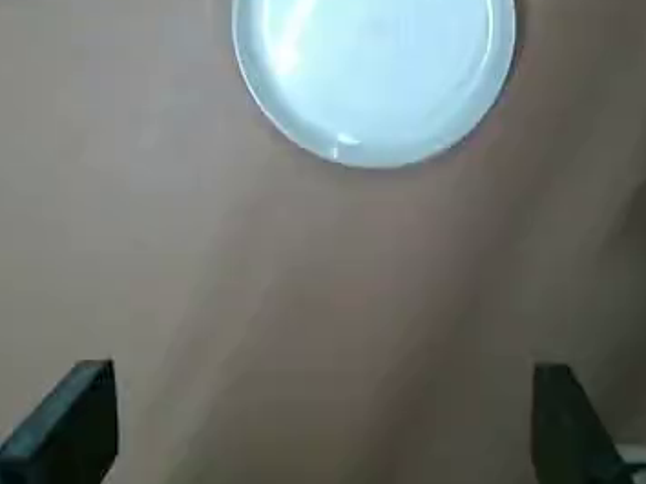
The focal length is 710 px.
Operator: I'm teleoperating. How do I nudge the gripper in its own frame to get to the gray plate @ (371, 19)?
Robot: 6 millimetres right, 92 millimetres up and 331 millimetres forward
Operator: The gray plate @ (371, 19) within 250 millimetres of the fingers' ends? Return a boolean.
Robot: False
